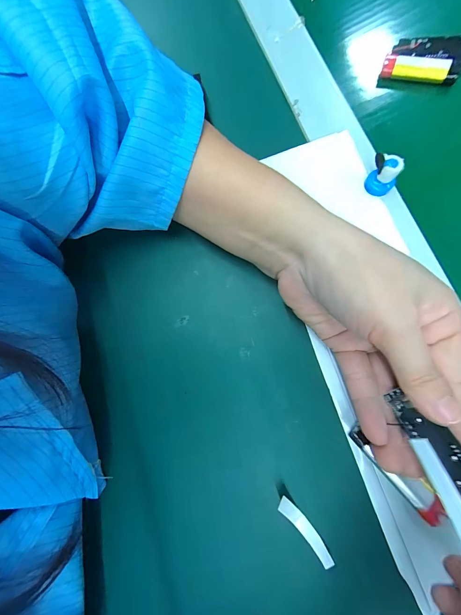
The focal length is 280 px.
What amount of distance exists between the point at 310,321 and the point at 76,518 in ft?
0.603

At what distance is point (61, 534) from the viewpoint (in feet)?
0.519

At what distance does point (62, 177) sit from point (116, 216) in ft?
0.134

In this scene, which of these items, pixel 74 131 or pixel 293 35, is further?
pixel 293 35

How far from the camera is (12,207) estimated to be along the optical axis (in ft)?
0.469

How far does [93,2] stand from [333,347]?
257 millimetres

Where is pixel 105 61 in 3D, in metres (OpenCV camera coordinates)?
(-0.074, -0.146, 0.156)

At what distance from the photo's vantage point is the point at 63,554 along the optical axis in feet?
0.513

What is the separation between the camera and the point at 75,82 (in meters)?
0.131

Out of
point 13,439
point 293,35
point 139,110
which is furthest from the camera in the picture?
point 293,35

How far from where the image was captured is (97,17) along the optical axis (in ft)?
0.527

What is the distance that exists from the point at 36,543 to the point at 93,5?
1.016ft

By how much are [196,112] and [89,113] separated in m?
0.062

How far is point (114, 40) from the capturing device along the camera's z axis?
0.156 m

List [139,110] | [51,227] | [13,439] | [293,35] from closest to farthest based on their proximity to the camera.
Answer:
[13,439] → [139,110] → [51,227] → [293,35]

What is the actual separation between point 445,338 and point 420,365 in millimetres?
25

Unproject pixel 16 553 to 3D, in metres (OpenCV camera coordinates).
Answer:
(-0.108, 0.122, 0.138)

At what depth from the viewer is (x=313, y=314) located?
176mm

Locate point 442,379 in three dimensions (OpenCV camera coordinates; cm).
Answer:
(9.7, 3.2, 14.2)

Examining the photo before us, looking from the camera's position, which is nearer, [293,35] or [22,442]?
[22,442]

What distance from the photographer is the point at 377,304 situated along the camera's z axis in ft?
0.443

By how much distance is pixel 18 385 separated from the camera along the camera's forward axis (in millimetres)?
143

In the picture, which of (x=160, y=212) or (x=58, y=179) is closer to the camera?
(x=58, y=179)
